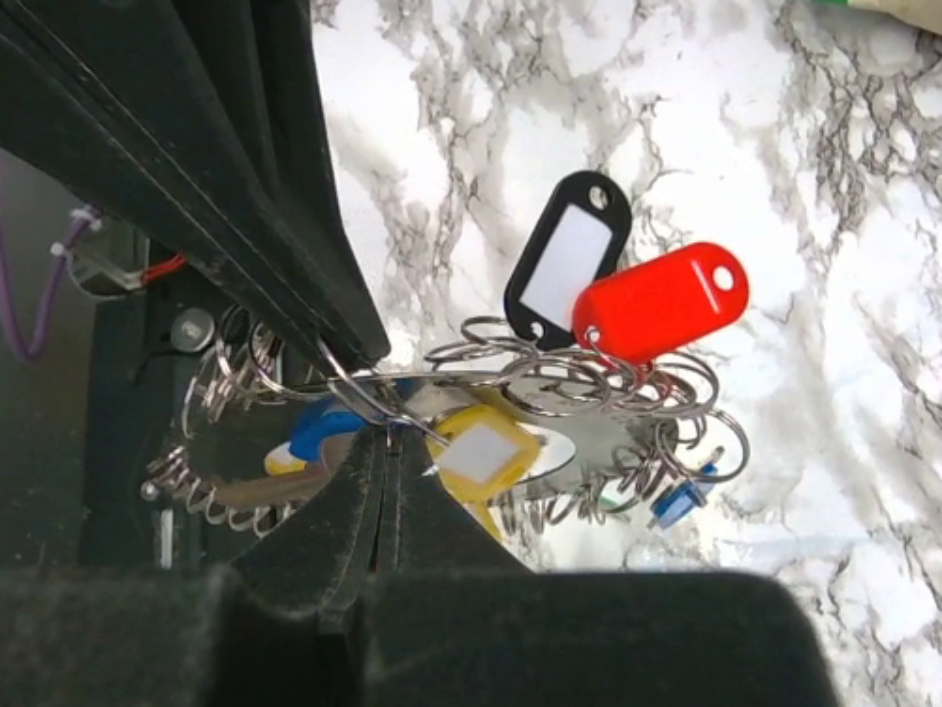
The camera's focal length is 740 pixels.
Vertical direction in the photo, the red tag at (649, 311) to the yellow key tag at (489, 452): down.
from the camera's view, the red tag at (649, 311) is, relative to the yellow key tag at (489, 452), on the right.
